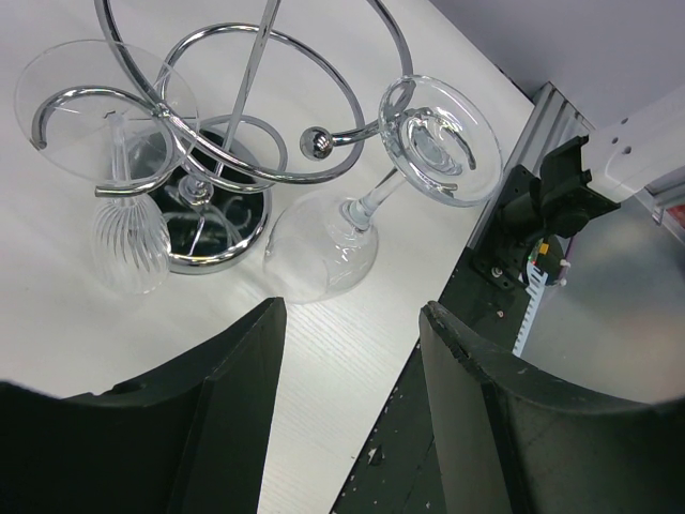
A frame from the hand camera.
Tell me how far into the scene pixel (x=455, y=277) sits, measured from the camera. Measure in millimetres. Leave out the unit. 506
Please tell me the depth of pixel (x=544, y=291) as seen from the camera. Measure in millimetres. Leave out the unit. 561
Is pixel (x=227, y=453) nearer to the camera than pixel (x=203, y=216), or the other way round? pixel (x=227, y=453)
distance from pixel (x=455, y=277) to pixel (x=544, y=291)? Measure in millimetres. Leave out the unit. 147
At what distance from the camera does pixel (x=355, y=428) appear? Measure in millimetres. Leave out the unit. 402
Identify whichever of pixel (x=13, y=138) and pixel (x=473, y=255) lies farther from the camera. pixel (x=473, y=255)
